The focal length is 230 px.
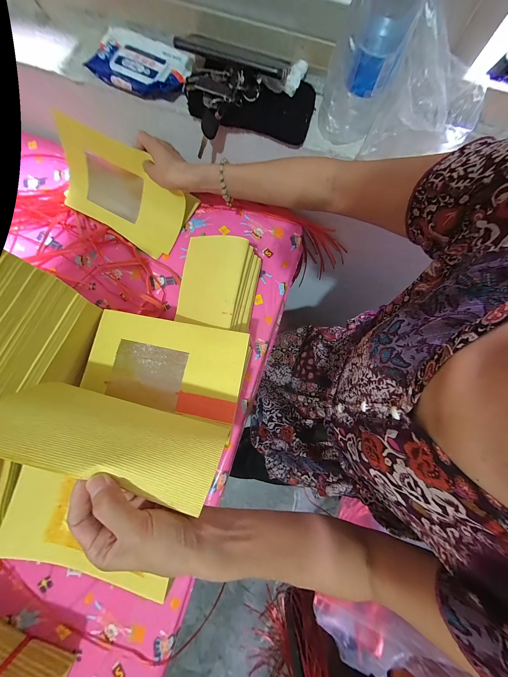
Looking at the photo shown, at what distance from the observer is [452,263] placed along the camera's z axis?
0.216m

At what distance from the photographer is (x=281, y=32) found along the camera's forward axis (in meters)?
0.335

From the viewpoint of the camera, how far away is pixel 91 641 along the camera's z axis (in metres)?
0.345

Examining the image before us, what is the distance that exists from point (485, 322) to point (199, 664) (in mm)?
1580

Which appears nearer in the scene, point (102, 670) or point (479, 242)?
point (479, 242)

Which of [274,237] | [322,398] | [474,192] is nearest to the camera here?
[474,192]

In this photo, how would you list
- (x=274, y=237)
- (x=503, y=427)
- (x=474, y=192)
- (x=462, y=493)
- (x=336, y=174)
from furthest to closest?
(x=274, y=237) → (x=336, y=174) → (x=474, y=192) → (x=462, y=493) → (x=503, y=427)

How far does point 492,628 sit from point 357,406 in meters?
0.177

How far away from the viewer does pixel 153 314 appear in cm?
44.7

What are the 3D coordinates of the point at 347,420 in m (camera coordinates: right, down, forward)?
(0.127, 0.112, 0.307)

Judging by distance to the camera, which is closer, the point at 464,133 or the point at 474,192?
the point at 474,192

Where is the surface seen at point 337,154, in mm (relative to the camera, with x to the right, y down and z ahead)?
(139, -308, 376)

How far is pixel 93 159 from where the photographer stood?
41.9cm

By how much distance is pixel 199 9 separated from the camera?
344 mm

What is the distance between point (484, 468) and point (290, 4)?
0.582 metres

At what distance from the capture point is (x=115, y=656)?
344mm

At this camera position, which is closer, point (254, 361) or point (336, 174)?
point (336, 174)

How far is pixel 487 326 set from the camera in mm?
167

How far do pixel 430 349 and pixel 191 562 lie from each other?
0.900 ft

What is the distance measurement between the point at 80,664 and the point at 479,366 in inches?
25.81

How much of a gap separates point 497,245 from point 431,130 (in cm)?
24.2

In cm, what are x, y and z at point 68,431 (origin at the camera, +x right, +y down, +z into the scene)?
(-17.4, 8.7, 21.2)

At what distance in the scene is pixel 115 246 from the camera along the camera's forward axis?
489mm
